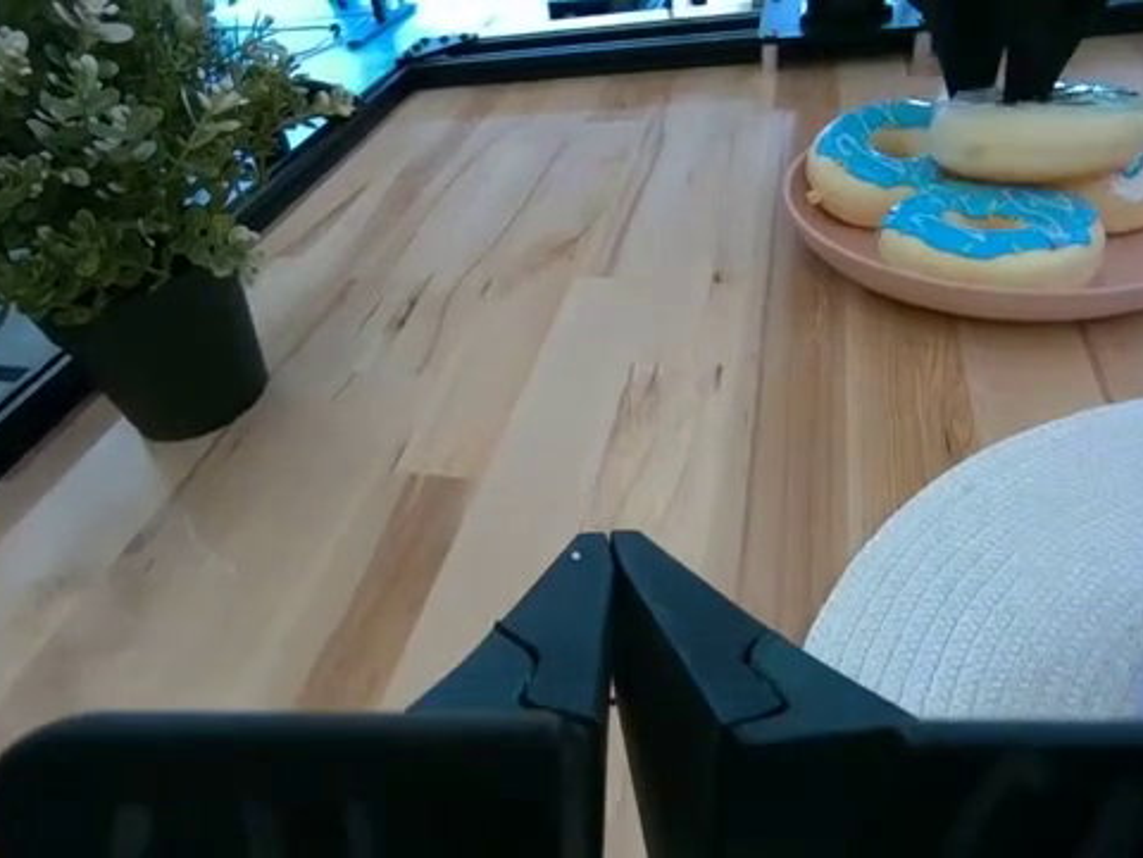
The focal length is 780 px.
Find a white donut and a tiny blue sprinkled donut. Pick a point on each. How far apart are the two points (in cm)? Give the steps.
White donut: at (1070, 139), depth: about 29.8 cm
Tiny blue sprinkled donut: at (970, 234), depth: about 30.0 cm
Gap across the image: about 5.3 cm
Depth gap = 30.0 - 29.8 = 0.2 cm
Total distance = sqrt(gap across the image^2 + depth gap^2) = sqrt(5.3^2 + 0.2^2) = 5.3 cm
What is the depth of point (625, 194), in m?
0.458
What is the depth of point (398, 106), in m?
0.657
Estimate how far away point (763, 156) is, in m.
0.467
